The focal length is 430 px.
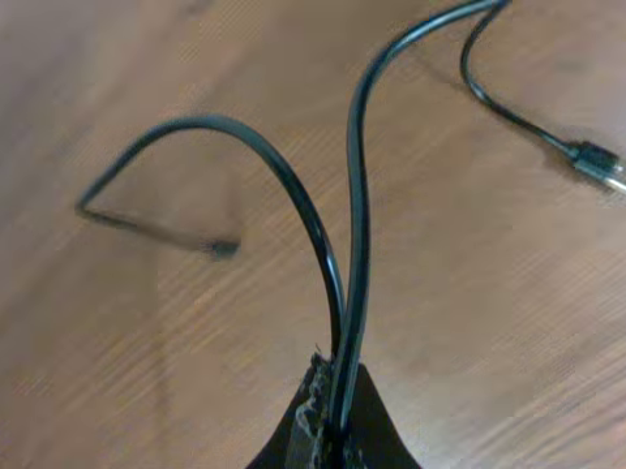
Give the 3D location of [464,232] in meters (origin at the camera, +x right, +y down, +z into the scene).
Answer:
(0.076, -0.001, 0.205)

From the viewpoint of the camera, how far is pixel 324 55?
0.215 m

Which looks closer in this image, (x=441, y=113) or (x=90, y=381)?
(x=441, y=113)

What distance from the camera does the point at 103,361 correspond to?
281mm

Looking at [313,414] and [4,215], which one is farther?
[4,215]

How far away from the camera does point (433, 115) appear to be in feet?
0.665

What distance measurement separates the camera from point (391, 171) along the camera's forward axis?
212 mm

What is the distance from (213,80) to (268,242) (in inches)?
3.68

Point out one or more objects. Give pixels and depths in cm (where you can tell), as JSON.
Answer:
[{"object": "small plug", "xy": [222, 245], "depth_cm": 24.5}, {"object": "thin black cable", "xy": [360, 235]}]

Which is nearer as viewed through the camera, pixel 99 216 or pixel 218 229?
pixel 218 229

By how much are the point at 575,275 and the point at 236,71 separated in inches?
7.92

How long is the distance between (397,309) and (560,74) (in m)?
0.137

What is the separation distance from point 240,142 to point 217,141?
0.55 inches

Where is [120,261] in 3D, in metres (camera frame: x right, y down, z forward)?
(-0.117, 0.016, 0.267)

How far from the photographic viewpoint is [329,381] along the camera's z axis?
0.271 feet

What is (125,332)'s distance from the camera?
273mm

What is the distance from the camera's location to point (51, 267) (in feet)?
0.929

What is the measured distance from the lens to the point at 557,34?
18.2cm
